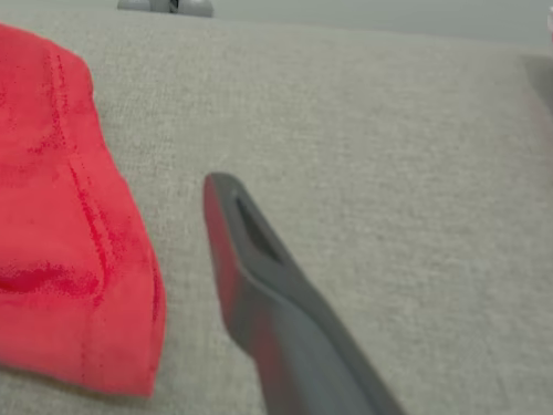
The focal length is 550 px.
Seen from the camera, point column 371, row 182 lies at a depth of 225 millimeters.
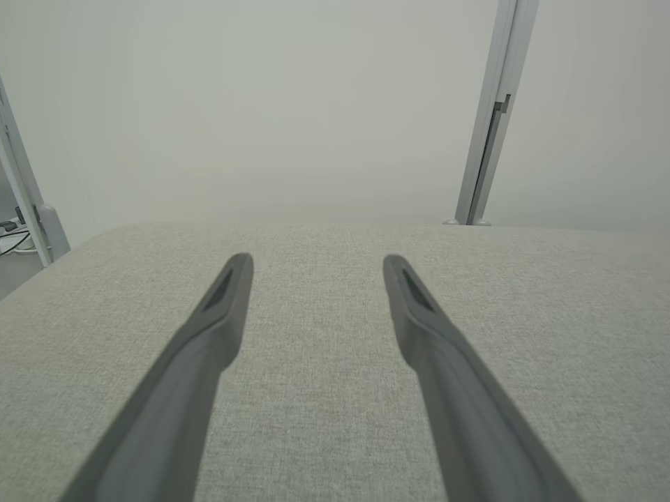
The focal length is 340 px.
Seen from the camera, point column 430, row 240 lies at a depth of 418 millimeters.
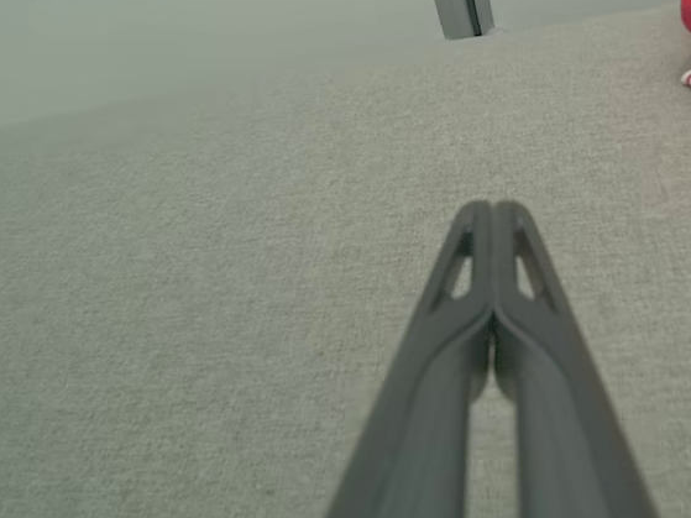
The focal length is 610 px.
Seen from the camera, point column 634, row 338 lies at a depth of 180 millimeters.
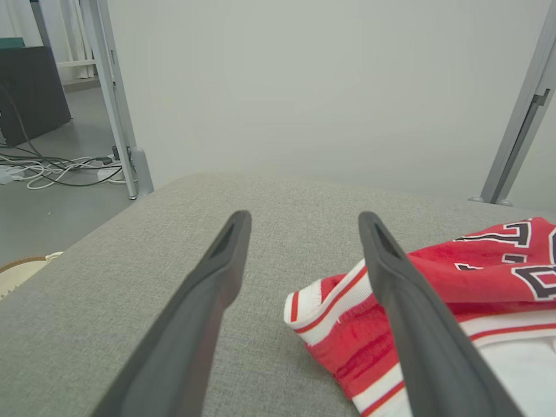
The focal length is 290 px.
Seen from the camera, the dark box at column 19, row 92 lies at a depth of 1594 millimeters.
